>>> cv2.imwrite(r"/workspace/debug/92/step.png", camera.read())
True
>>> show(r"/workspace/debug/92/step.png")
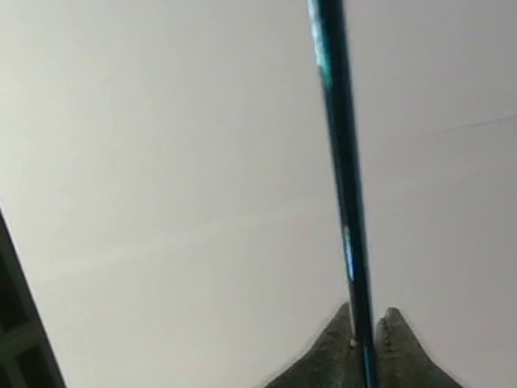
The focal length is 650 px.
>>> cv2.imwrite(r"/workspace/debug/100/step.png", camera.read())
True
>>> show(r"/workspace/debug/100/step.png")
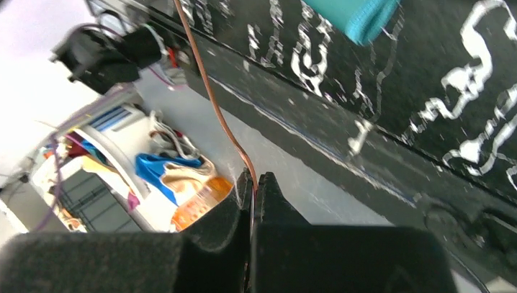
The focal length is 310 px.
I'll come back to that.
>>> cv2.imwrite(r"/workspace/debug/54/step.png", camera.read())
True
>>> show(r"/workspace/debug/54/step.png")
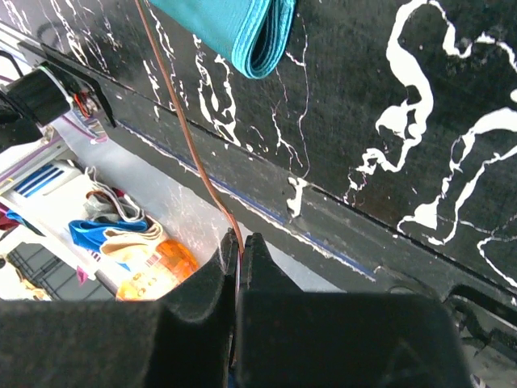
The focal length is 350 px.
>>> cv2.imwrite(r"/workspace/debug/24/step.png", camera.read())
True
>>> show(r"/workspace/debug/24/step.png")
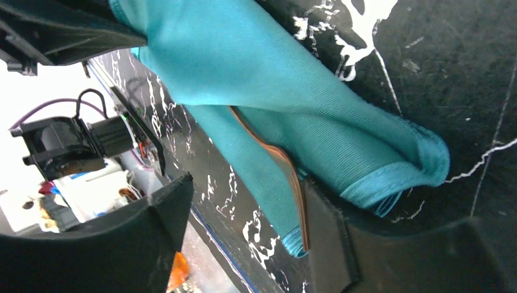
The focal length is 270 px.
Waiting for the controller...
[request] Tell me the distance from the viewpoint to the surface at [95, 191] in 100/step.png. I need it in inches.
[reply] about 103.6 inches
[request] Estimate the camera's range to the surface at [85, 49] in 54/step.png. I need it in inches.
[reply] about 14.0 inches
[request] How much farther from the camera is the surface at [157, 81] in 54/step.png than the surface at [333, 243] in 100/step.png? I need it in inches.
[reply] 10.6 inches
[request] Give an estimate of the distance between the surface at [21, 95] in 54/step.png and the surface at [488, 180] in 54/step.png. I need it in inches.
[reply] about 19.3 inches
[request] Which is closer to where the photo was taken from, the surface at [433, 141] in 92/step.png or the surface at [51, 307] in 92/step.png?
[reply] the surface at [433, 141] in 92/step.png
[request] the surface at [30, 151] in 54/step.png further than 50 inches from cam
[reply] no
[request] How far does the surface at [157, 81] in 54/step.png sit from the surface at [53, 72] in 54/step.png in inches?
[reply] about 9.3 inches
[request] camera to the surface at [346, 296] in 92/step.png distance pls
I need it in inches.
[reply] about 23.8 inches
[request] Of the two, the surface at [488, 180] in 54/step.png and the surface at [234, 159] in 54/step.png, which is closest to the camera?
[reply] the surface at [488, 180] in 54/step.png
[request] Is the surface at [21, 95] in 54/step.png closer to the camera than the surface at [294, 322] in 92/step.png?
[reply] yes
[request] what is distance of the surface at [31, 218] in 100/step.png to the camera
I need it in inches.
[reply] about 35.8 inches
